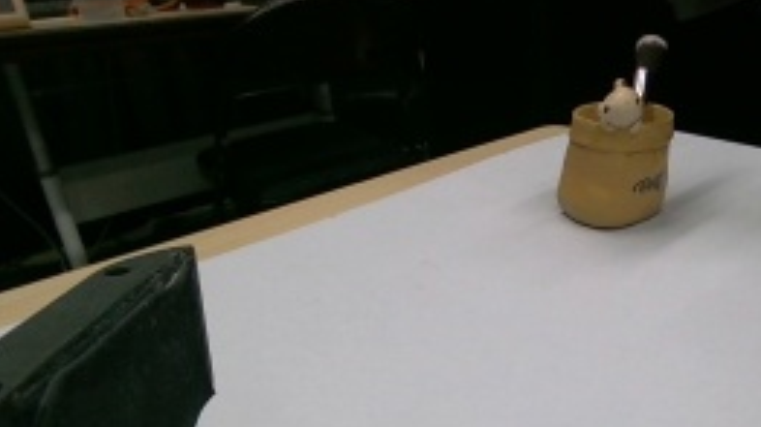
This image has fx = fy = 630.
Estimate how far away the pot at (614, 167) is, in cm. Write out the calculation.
True span ≈ 7.4 cm
Edges: (607, 229), (619, 128)
Span in pixels = √((619 − 607)² + (229 − 128)²) = 102 px
Distance from the camera = focal length × true span / span in pixels = 630 × 7.4 / 102 = 45.7 cm
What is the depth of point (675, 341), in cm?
34.4
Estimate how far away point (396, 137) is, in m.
1.509
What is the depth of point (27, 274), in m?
1.771
